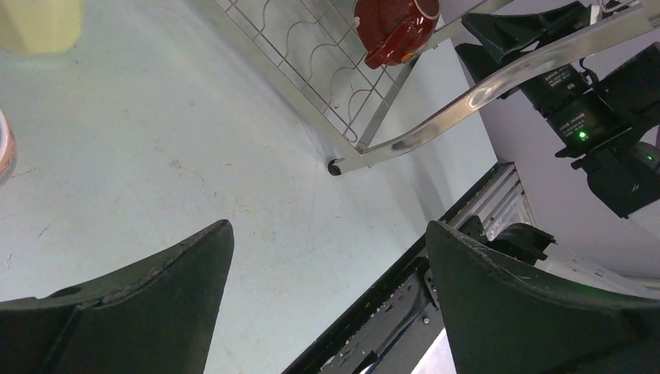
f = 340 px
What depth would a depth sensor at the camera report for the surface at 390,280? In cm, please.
51.6
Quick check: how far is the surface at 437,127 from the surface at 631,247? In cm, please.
64.1
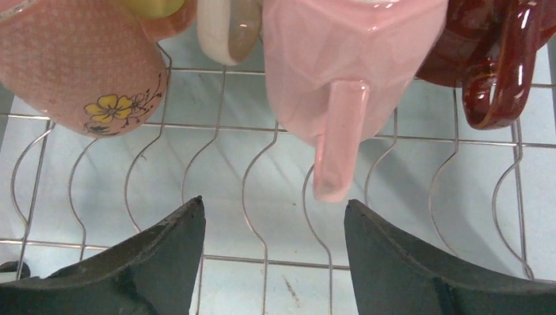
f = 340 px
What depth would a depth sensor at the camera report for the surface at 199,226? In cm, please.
13.4
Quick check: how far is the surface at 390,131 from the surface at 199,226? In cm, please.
18.0
